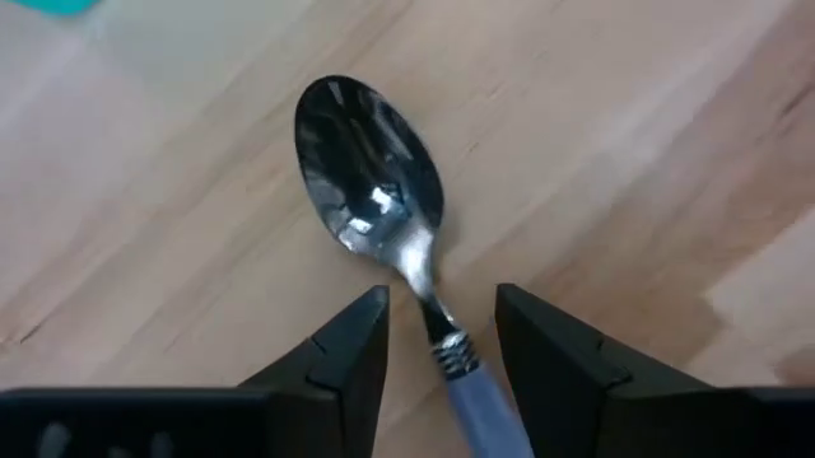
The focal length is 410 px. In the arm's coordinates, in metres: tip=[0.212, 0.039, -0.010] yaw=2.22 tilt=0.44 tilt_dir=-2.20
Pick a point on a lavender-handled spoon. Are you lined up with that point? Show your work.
Lavender-handled spoon: at (381, 218)
Spot straight below the gripper: (448, 304)
Gap right in the image ≈ -0.017 m
Gap up in the image ≈ 0.023 m
Image right, in the arm's axes = (cos(yaw), sin(yaw)) = (cos(2.22), sin(2.22)) = (-0.605, 0.797)
Image up, in the arm's axes = (-sin(yaw), cos(yaw)) = (-0.797, -0.605)
Move = gap right * image right + gap up * image up = -0.017 * (-0.605, 0.797) + 0.023 * (-0.797, -0.605) = (-0.008, -0.027) m
Goal = tip + move = (0.212, 0.039) + (-0.008, -0.027) = (0.204, 0.012) m
Length of the move = sqrt((-0.008)^2 + (-0.027)^2) = 0.028 m
Lined up (within 0.02 m)? 0.028 >= 0.02, so no
